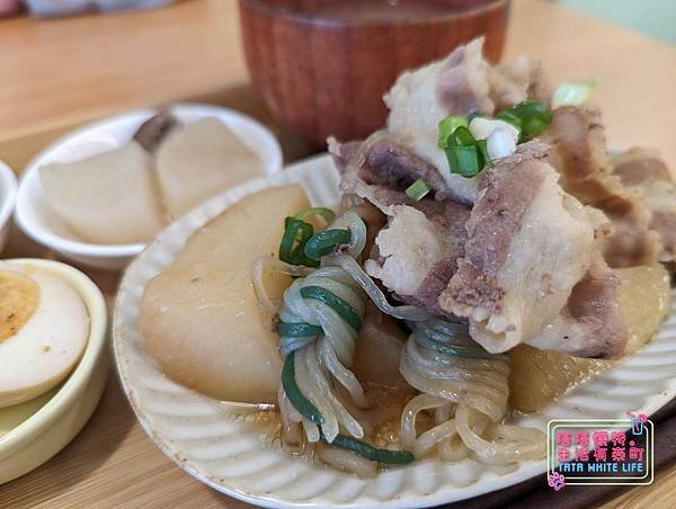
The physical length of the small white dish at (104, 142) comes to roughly 10.1 cm.
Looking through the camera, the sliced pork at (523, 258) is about 22.0 cm away.
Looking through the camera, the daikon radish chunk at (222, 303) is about 25.8 cm away.
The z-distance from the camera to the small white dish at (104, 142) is 37.5 cm.
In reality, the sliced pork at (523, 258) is 3.8 cm wide.
